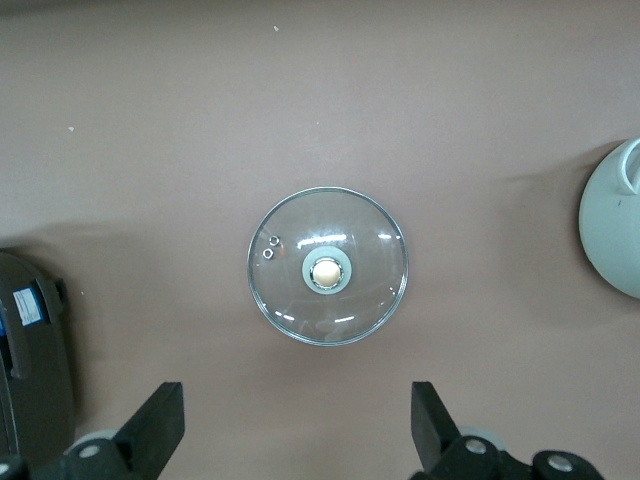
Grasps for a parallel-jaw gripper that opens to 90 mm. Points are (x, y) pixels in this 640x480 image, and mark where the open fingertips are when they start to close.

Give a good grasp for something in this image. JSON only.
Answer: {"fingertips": [[297, 270], [356, 272]]}

